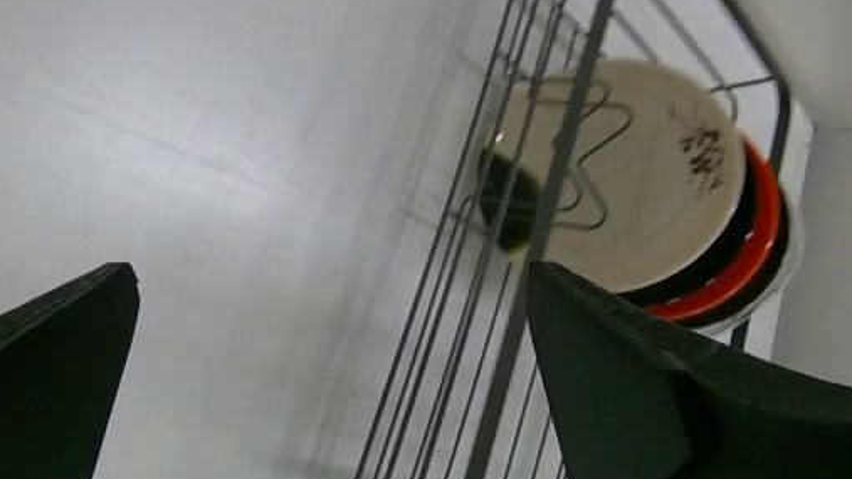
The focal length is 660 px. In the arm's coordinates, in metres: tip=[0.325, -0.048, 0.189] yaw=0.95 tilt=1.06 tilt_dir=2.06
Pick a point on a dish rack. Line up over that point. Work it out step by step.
Dish rack: pixel (469, 405)
Where the gripper would land: (94, 247)
Gap right in the picture ≈ 0.248 m
Gap up in the picture ≈ -0.118 m
Picture right, in the arm's axes = (cos(yaw), sin(yaw)) = (cos(0.95), sin(0.95)) = (0.582, 0.813)
Picture up, in the arm's axes = (-sin(yaw), cos(yaw)) = (-0.813, 0.582)
Move = gap right · picture right + gap up · picture up = 0.248 · (0.582, 0.813) + (-0.118) · (-0.813, 0.582) = (0.240, 0.133) m
Target = tip + move = (0.325, -0.048) + (0.240, 0.133) = (0.565, 0.085) m
Distance to move = √(0.240² + 0.133²) = 0.274 m
Lined up already (within 0.02 m)? 0.274 ≥ 0.02, so no
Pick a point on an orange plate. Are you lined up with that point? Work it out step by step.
Orange plate: pixel (760, 241)
Where the gripper would land: (94, 247)
Gap right in the picture ≈ 0.337 m
Gap up in the picture ≈ -0.006 m
Picture right, in the arm's axes = (cos(yaw), sin(yaw)) = (cos(0.95), sin(0.95)) = (0.582, 0.813)
Picture up, in the arm's axes = (-sin(yaw), cos(yaw)) = (-0.813, 0.582)
Move = gap right · picture right + gap up · picture up = 0.337 · (0.582, 0.813) + (-0.006) · (-0.813, 0.582) = (0.201, 0.270) m
Target = tip + move = (0.325, -0.048) + (0.201, 0.270) = (0.526, 0.222) m
Distance to move = √(0.201² + 0.270²) = 0.337 m
Lined up (within 0.02 m)? 0.337 ≥ 0.02, so no
